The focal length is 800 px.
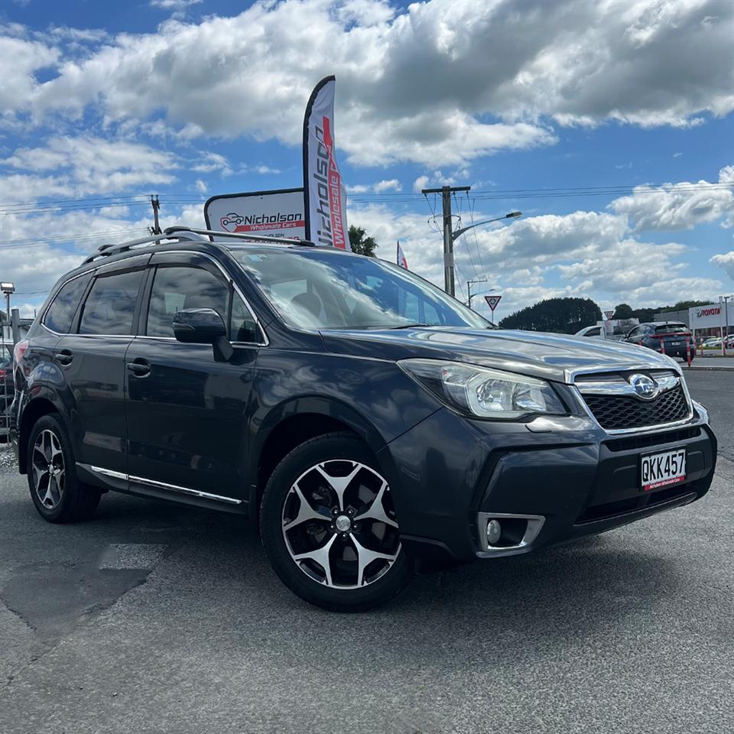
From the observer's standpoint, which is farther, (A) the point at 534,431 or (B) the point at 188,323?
(B) the point at 188,323

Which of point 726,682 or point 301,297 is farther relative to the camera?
point 301,297

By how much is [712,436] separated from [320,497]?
1.90 meters

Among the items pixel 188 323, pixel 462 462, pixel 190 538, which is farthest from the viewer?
pixel 190 538

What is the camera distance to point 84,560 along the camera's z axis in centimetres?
448

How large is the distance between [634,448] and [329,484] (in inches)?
50.3

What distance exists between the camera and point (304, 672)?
2.88 m

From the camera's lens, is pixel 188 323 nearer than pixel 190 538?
Yes

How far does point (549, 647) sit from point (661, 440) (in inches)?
40.5

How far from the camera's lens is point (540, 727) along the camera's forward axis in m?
2.40

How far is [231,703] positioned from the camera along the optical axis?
8.64ft

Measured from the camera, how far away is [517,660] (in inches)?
115

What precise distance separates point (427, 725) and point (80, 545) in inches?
121

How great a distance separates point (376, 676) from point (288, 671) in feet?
1.06

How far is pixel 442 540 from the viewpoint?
10.2ft

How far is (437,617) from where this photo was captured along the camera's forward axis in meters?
3.38

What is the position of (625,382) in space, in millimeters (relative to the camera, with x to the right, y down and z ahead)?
(1095, 67, 3383)

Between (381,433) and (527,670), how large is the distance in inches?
40.6

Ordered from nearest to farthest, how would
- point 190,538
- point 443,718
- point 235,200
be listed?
point 443,718 < point 190,538 < point 235,200

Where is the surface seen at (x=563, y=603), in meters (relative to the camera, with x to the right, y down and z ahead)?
(0.86, 1.04, 3.50)

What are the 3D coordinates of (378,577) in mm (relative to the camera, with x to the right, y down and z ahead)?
(50, 890, 3367)

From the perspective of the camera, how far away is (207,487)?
3988 mm

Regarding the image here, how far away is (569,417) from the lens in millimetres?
3133
